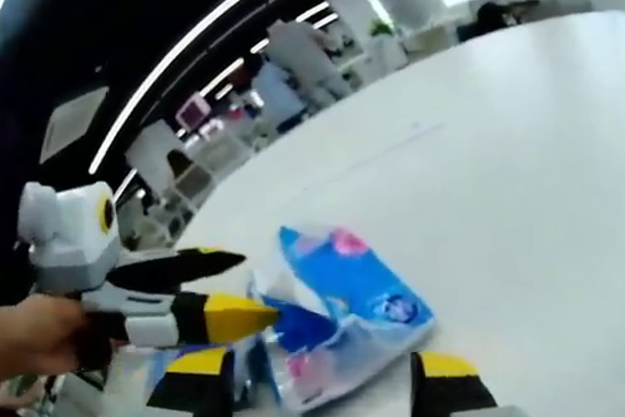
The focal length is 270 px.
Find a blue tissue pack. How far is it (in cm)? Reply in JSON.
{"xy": [323, 353], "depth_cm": 11.9}
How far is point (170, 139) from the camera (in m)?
4.22
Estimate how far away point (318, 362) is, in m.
0.12
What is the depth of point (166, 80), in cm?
398.7
